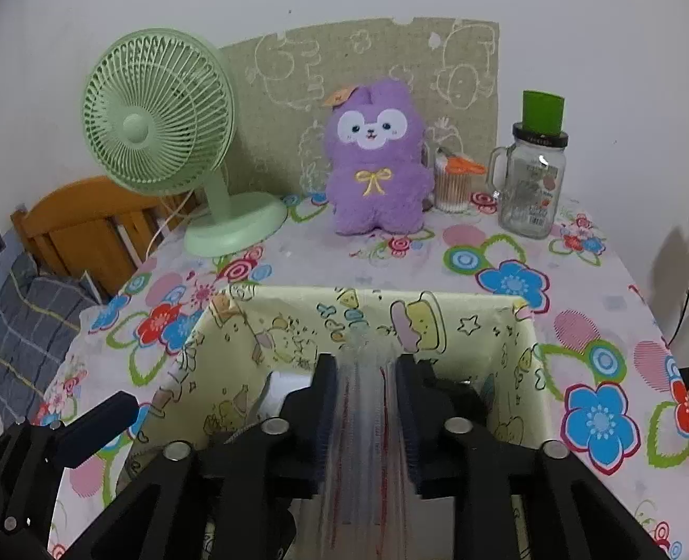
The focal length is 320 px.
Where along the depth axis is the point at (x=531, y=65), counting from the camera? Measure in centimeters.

34 centimetres

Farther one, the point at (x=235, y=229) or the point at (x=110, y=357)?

the point at (x=235, y=229)

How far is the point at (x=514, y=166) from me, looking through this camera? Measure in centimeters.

33 centimetres

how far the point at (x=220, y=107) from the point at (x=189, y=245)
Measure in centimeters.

23 centimetres

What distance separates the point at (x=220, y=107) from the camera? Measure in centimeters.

29 centimetres

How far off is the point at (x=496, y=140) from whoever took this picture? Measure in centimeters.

43 centimetres

